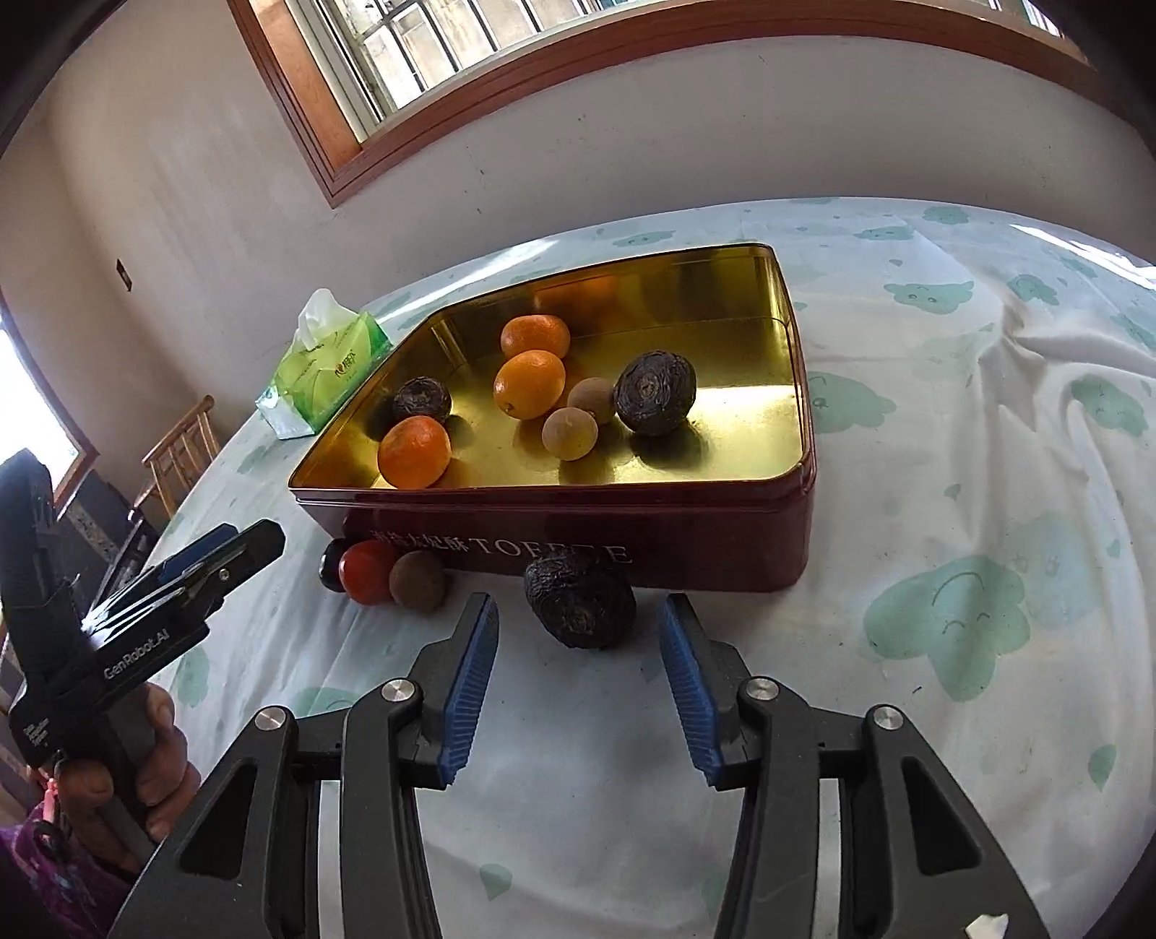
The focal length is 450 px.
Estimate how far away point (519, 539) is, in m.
0.15
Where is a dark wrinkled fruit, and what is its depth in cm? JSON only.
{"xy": [656, 389], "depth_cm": 18.3}
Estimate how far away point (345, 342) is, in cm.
37.9
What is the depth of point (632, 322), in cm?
26.5
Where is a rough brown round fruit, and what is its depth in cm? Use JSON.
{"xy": [419, 575], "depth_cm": 16.6}
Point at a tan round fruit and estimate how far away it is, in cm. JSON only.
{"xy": [571, 428], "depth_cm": 19.3}
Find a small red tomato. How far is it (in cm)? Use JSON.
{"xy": [367, 565], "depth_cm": 17.2}
